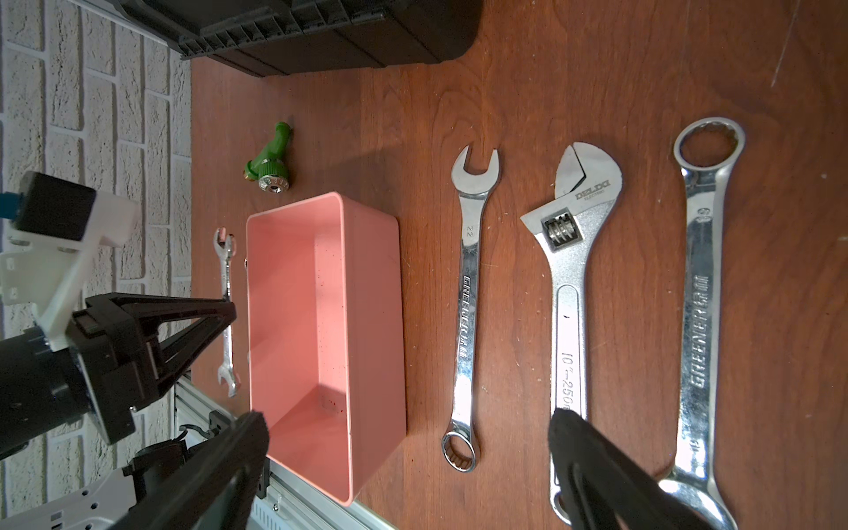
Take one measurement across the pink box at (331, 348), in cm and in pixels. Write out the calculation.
Actual span ≈ 16.5 cm
Opposite edges: (249, 351), (403, 347)
Span in pixels = √((403 - 249)² + (351 - 347)²) = 154 px
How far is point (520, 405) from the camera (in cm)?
23.2
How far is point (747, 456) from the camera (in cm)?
16.0
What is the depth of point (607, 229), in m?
0.197
